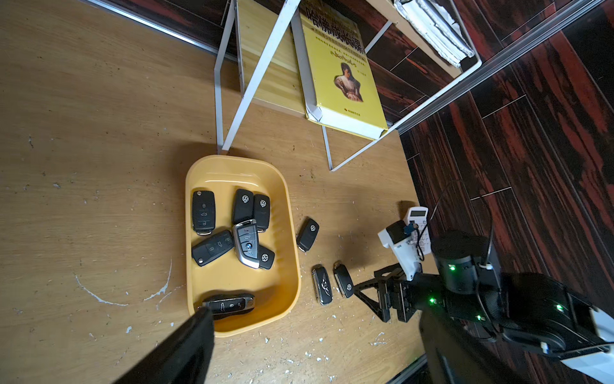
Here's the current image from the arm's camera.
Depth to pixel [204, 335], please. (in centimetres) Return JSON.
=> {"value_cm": 9}
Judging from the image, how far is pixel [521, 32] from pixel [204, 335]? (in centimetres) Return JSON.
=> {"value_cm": 93}
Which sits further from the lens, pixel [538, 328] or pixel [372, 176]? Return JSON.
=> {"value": "pixel [372, 176]"}
